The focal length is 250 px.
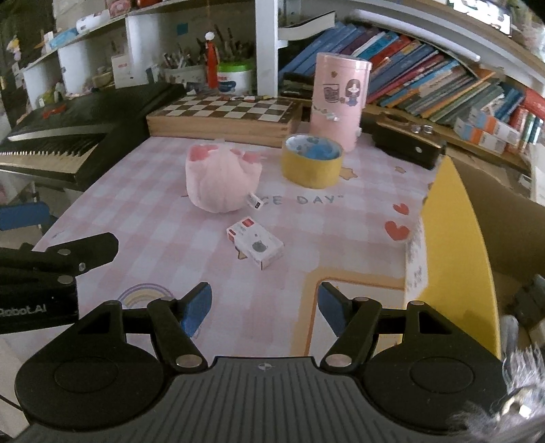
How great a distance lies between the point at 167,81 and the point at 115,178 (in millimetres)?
481

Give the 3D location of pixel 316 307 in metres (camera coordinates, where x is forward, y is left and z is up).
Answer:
(0.210, -0.047, -0.070)

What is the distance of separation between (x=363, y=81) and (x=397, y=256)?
25.9 cm

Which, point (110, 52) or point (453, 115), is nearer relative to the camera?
point (453, 115)

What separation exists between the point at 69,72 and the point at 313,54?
0.889 meters

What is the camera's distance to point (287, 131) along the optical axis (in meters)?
0.388

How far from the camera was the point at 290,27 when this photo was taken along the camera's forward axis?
1.322 feet

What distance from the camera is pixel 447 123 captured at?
45.8 cm

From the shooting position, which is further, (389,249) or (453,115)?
(453,115)

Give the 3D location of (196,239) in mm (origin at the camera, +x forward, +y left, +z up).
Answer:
(266, 71, -14)

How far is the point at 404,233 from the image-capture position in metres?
0.271

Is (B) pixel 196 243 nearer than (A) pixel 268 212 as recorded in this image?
Yes

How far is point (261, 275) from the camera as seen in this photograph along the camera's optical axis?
0.770 feet

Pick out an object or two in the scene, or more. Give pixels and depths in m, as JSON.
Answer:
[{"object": "tall pink canister", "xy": [338, 101], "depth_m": 0.336}, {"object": "yellow cardboard box", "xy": [456, 258], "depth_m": 0.127}, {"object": "small tag", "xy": [255, 202], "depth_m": 0.259}, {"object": "yellow tape roll", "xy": [312, 164], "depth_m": 0.309}, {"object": "pink plush toy", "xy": [221, 182], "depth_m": 0.250}, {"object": "small white box", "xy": [255, 246], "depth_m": 0.241}]

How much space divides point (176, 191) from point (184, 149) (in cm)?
12.2

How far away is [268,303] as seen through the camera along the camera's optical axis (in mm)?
213

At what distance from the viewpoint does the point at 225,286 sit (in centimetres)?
22.6

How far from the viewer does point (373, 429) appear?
0.033 meters
